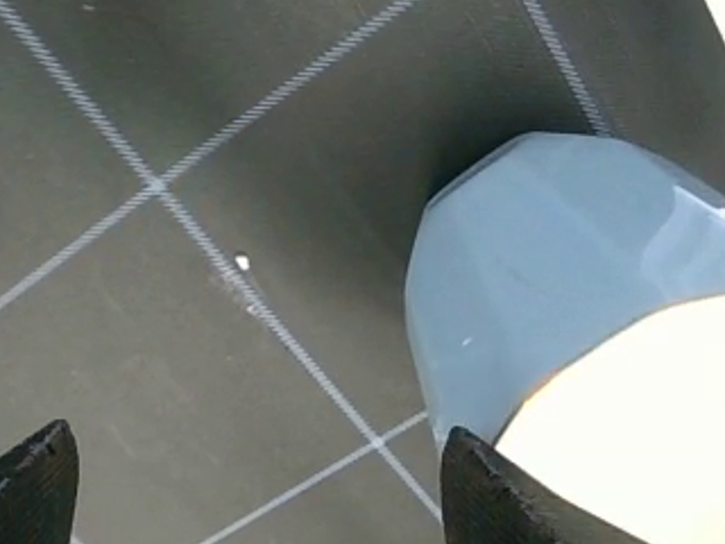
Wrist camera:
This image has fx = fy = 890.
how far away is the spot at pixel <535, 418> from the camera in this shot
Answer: 5.9 inches.
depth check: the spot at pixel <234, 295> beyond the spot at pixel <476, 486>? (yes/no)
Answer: Yes.
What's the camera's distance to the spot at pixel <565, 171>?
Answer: 8.1 inches.
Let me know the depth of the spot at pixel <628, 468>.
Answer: 6.1 inches.
